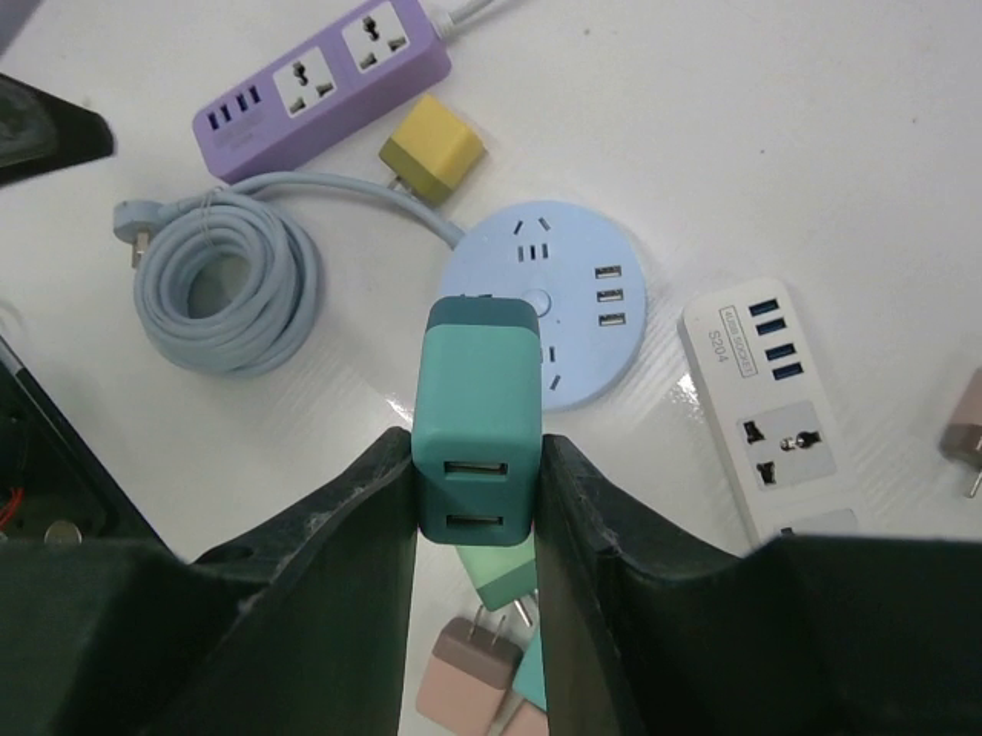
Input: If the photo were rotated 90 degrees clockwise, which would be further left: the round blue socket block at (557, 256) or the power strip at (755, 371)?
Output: The power strip.
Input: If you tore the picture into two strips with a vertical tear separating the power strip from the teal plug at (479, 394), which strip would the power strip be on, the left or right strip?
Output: Right.
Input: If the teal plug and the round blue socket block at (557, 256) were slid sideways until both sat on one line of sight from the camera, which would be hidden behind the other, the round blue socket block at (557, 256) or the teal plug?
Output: The round blue socket block.
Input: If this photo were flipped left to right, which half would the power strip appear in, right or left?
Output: Left.
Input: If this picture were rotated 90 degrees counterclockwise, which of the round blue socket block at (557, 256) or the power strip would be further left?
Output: The round blue socket block.
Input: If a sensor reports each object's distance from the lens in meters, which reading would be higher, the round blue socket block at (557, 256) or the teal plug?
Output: The round blue socket block.
